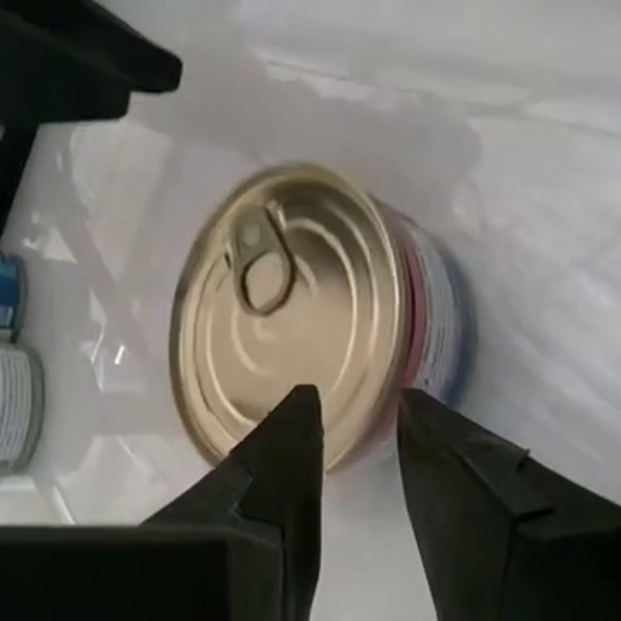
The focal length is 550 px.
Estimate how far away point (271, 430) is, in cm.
8.2
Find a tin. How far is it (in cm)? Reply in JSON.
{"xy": [323, 301], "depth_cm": 14.1}
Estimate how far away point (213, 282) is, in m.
0.17
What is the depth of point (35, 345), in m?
0.36
